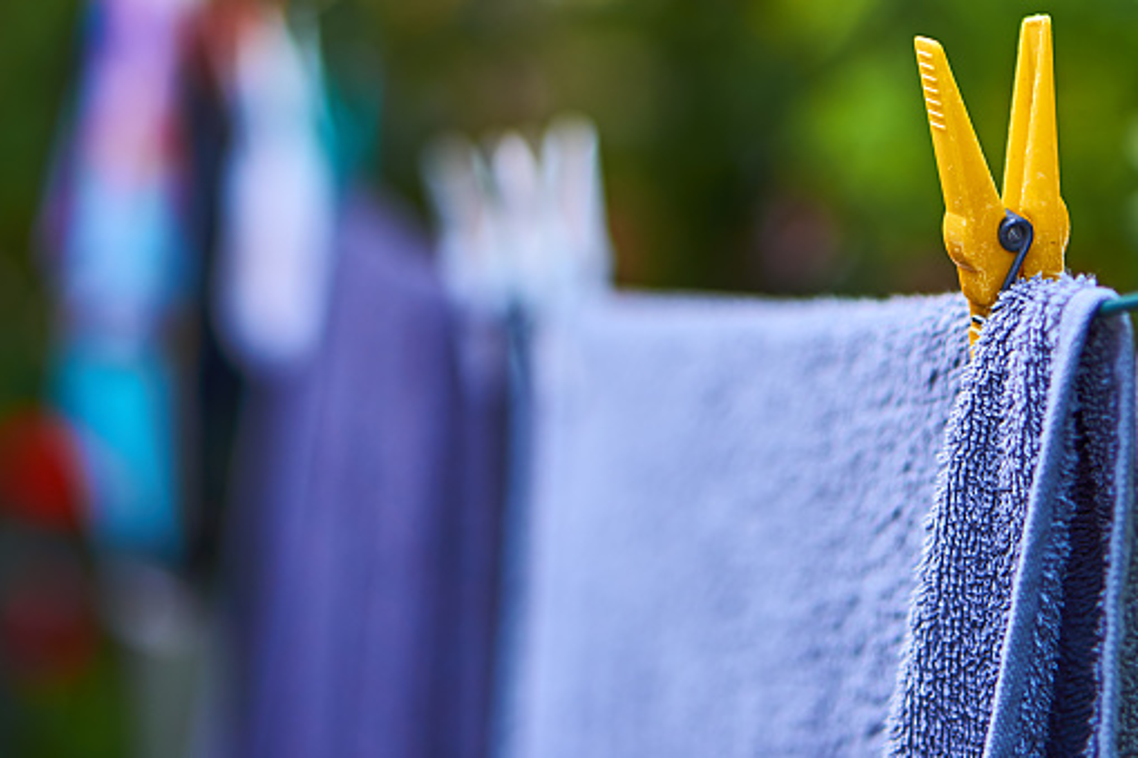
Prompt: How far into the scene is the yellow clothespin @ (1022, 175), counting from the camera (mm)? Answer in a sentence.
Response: The estimated depth of the yellow clothespin @ (1022, 175) from the camera is 362 mm.

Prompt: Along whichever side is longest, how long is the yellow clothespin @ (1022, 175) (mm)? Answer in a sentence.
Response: Measured end to end, the yellow clothespin @ (1022, 175) is approximately 68 mm.

